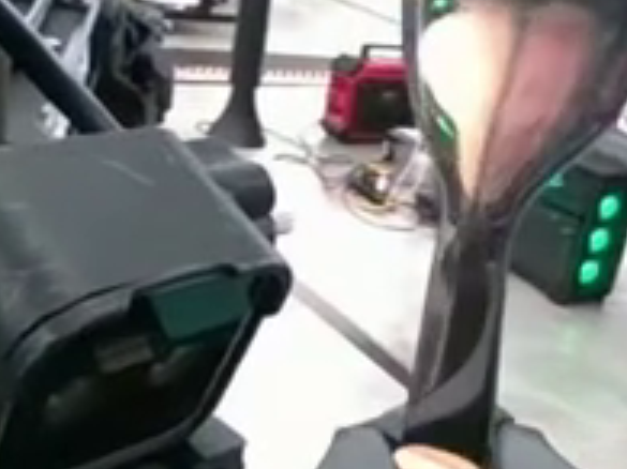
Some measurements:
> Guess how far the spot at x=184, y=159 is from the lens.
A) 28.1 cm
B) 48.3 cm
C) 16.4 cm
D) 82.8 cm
C
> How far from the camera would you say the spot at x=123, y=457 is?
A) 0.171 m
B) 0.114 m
A
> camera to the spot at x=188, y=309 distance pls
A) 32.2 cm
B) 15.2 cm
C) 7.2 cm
B
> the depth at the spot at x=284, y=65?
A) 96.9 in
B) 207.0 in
B
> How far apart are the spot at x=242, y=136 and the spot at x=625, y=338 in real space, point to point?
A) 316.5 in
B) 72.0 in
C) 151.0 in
B
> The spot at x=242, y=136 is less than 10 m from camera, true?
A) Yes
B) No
A
